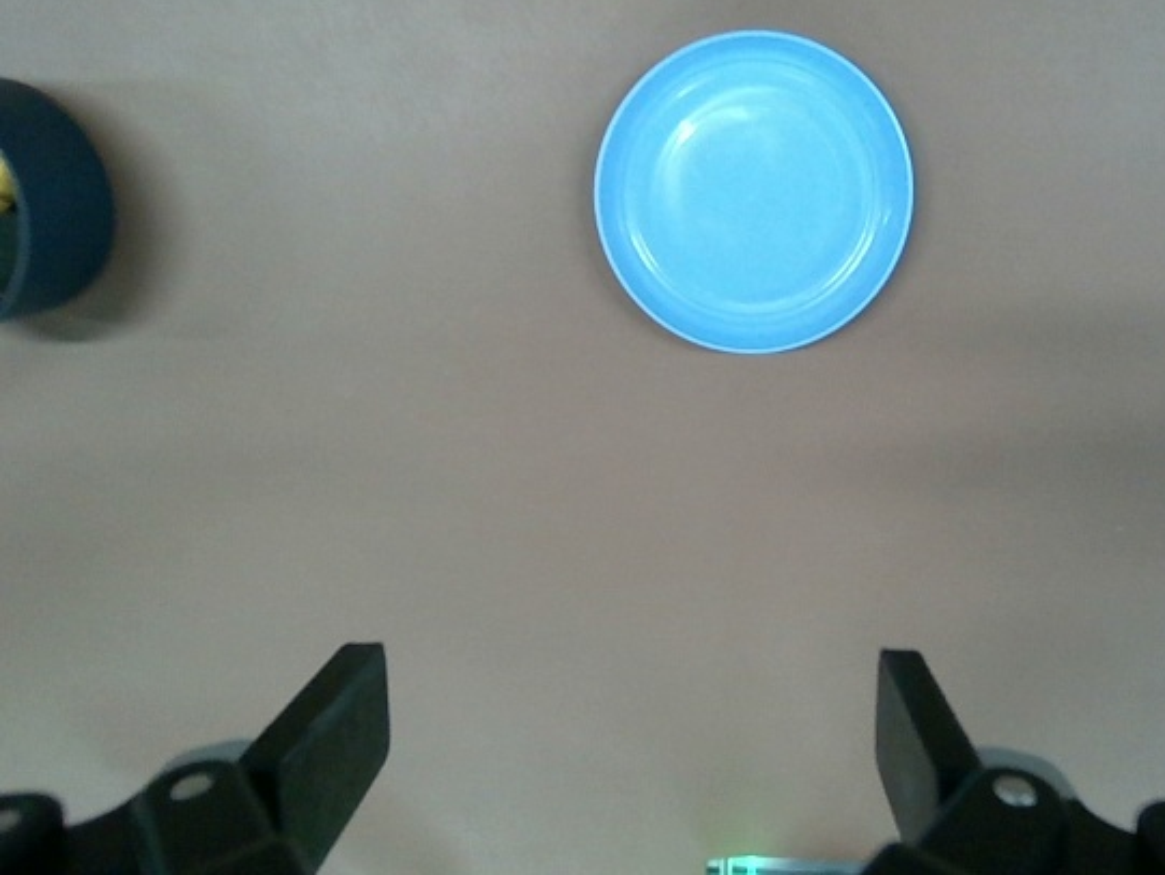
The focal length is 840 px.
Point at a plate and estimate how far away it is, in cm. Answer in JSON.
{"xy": [754, 179], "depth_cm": 53.2}
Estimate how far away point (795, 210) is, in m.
0.535
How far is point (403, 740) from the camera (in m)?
0.664
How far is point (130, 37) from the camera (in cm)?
54.8
